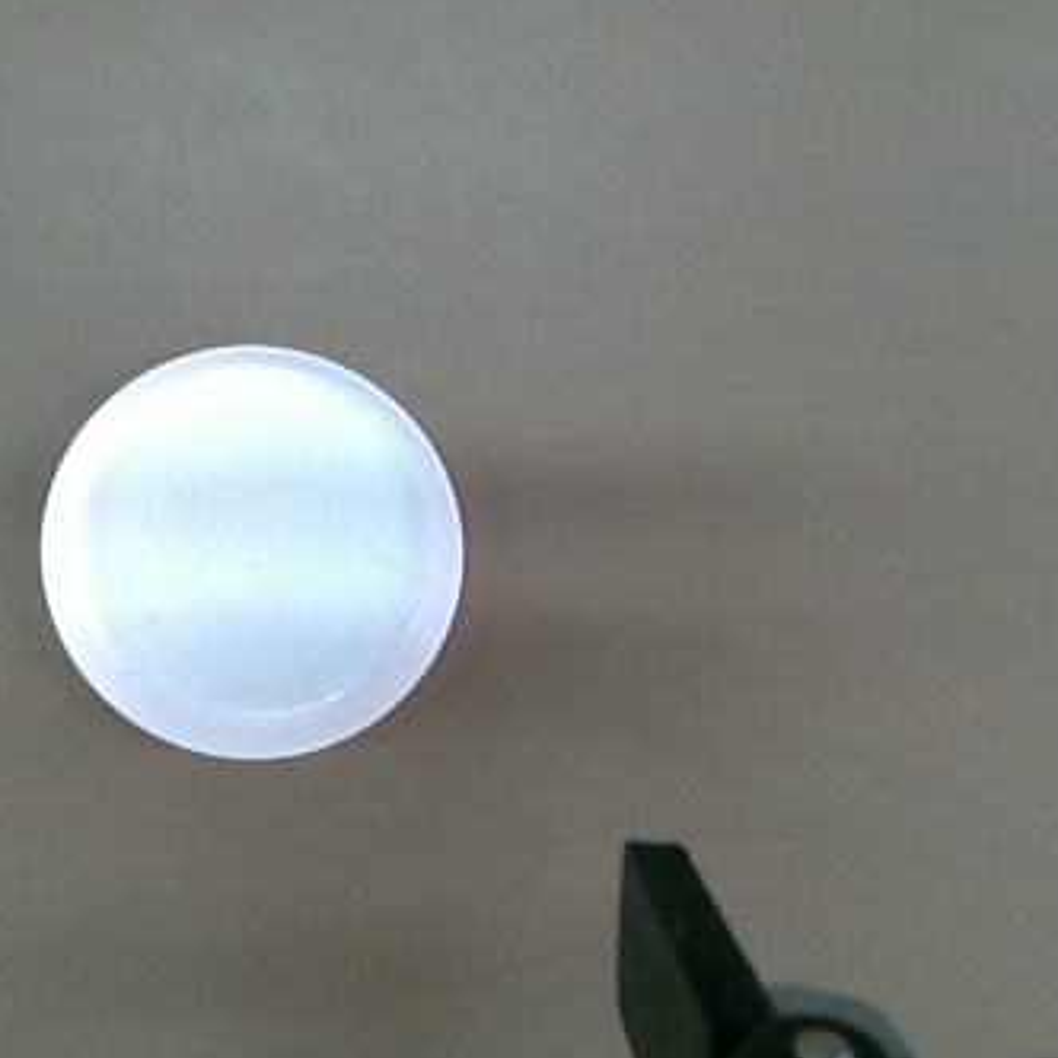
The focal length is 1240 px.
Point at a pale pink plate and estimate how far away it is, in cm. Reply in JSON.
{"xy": [250, 549], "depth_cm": 55.6}
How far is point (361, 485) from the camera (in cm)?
55.2
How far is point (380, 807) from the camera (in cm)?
57.4
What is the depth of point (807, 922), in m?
0.578
